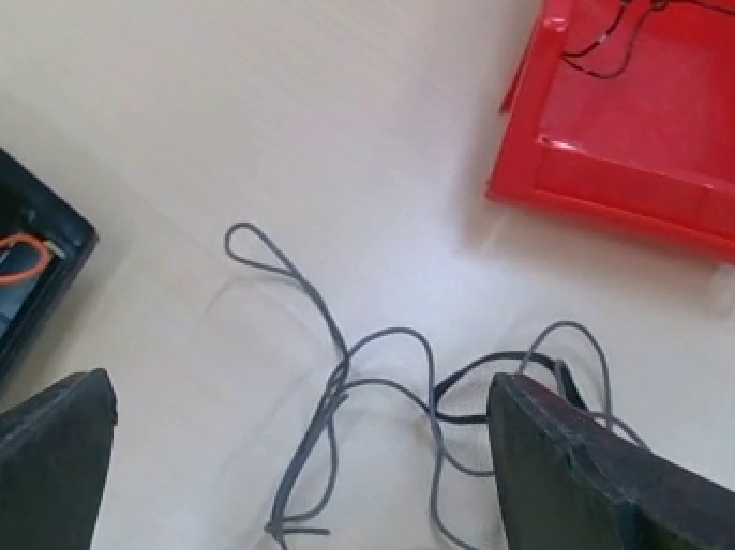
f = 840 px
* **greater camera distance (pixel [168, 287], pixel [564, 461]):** pixel [168, 287]
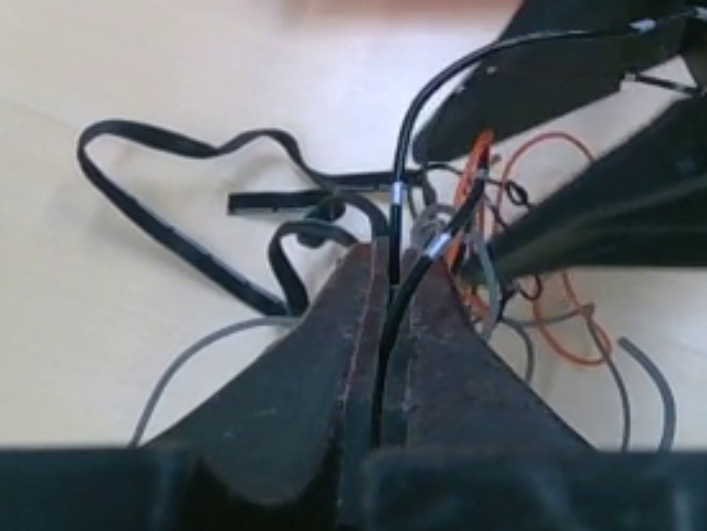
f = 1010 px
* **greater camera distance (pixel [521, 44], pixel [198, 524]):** pixel [521, 44]
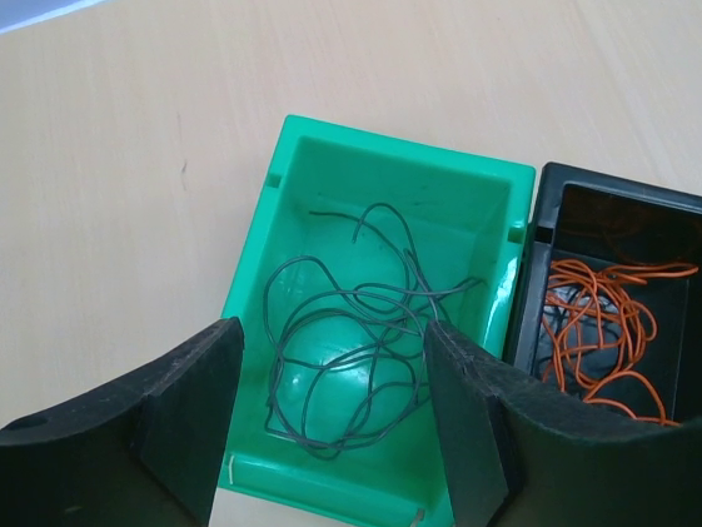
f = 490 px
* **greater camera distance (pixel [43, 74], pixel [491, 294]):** pixel [43, 74]
